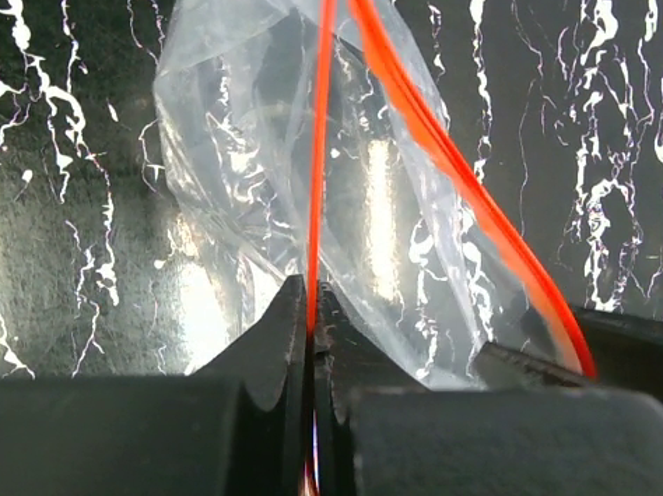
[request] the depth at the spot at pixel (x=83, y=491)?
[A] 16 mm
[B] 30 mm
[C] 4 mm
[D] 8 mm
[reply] [B] 30 mm
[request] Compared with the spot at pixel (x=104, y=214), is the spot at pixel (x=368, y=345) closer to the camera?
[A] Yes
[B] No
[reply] [A] Yes
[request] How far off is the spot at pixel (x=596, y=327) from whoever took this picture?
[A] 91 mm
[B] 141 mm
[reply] [B] 141 mm
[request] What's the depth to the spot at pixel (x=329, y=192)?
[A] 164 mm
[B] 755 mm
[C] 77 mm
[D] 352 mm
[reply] [D] 352 mm
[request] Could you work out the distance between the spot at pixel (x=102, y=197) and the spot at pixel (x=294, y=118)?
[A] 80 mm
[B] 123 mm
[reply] [B] 123 mm
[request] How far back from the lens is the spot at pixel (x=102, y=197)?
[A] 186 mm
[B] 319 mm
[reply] [B] 319 mm
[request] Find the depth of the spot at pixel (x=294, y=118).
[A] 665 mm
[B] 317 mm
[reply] [B] 317 mm
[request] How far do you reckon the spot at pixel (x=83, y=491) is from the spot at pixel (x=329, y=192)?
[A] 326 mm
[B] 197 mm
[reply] [A] 326 mm
